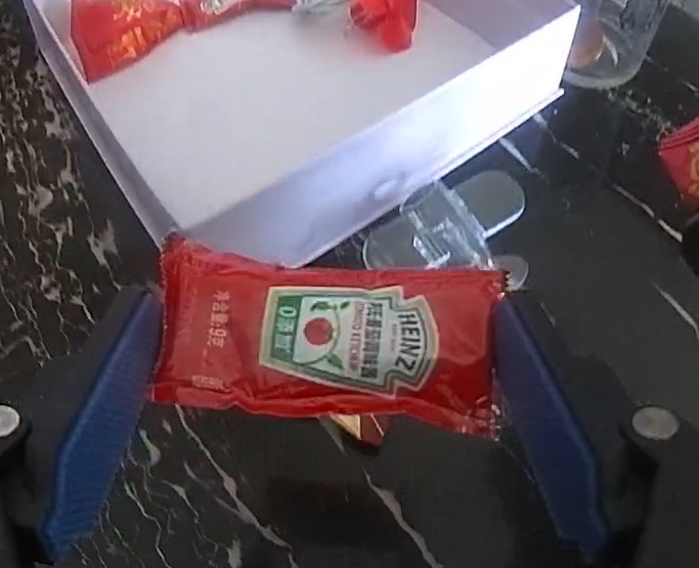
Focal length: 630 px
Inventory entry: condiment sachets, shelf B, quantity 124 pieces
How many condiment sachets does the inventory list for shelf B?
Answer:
The inventory lists 124 pieces.
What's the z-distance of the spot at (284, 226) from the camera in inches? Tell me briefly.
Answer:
Approximately 9.5 inches.
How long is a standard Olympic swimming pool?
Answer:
An Olympic swimming pool is 50 metres long.
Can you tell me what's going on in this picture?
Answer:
A gripper with two blue-padded jaws is holding a red Heinz ketchup packet above a dark, white-veined surface, with an open white box behind it.
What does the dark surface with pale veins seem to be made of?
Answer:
It looks like polished black marble, or something made to look like it.
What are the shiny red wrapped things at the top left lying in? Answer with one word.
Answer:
Box
